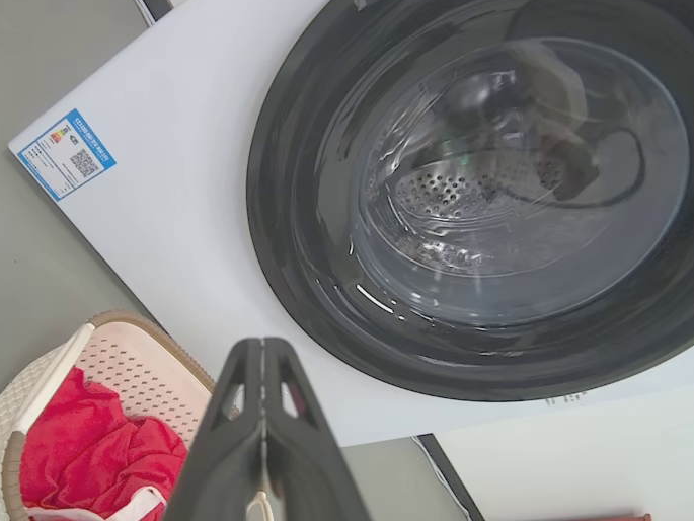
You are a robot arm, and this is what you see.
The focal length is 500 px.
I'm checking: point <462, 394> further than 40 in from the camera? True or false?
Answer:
False.
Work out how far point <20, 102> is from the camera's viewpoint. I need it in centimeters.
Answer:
64.0
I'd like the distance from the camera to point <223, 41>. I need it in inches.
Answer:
20.7
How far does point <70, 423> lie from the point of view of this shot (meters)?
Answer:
0.506
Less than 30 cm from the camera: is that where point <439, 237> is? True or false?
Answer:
False.
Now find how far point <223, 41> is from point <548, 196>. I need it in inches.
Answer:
15.3
